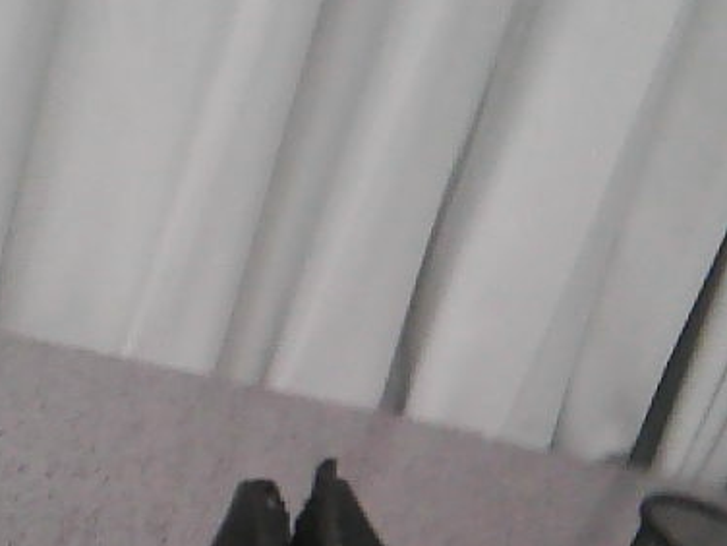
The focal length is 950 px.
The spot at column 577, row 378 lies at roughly 0.807 metres from the camera.
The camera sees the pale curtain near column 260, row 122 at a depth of 0.595 metres.
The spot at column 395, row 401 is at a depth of 0.743 metres.
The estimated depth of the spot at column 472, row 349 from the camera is 0.724 metres.
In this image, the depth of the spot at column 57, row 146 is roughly 0.603 metres.
